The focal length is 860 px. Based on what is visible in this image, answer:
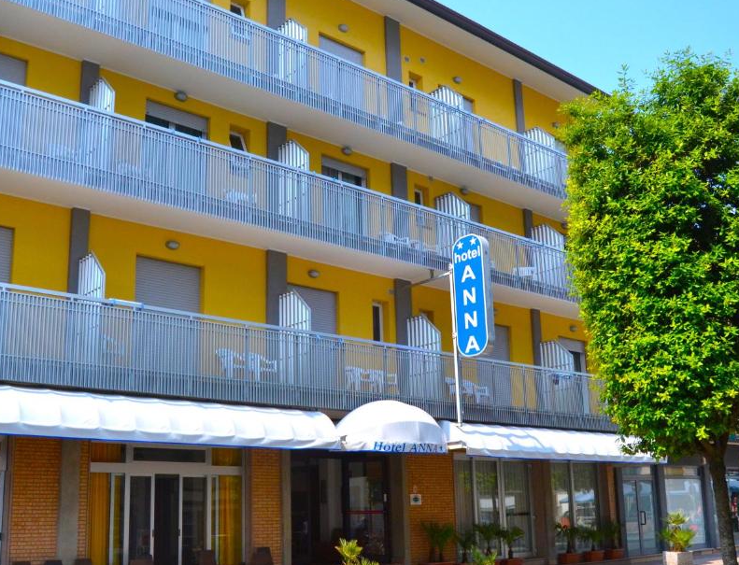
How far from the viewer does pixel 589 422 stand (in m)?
23.1

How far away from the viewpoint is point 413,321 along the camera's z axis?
67.8ft

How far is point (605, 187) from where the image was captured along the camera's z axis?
10.7 metres

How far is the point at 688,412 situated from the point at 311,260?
35.6ft

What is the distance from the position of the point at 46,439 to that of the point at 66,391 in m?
1.18

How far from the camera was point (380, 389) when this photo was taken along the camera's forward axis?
18.2m

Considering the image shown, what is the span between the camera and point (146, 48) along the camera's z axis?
16.3 metres

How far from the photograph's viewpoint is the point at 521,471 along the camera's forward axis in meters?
23.3

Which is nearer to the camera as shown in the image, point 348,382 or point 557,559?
point 348,382

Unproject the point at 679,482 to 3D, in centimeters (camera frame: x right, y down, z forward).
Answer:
(1025, 662, 2863)

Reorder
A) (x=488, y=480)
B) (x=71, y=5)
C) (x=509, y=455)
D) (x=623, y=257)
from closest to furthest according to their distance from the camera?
(x=623, y=257), (x=71, y=5), (x=509, y=455), (x=488, y=480)

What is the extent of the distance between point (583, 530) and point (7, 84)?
18616 mm

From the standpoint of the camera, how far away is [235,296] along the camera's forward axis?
57.5 feet

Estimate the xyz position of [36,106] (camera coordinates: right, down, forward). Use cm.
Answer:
(-560, -296, 1434)

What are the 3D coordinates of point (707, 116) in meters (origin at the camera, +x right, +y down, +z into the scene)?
(4.03, -1.98, 10.48)

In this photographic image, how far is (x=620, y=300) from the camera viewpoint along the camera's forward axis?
10.3 metres

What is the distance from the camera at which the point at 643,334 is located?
997 cm

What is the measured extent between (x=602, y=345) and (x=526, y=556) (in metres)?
13.9

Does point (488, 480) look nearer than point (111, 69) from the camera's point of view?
No

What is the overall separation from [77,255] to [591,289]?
9256mm

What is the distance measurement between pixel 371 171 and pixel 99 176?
316 inches

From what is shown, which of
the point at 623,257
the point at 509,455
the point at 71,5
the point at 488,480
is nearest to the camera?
the point at 623,257

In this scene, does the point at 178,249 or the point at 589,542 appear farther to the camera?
the point at 589,542
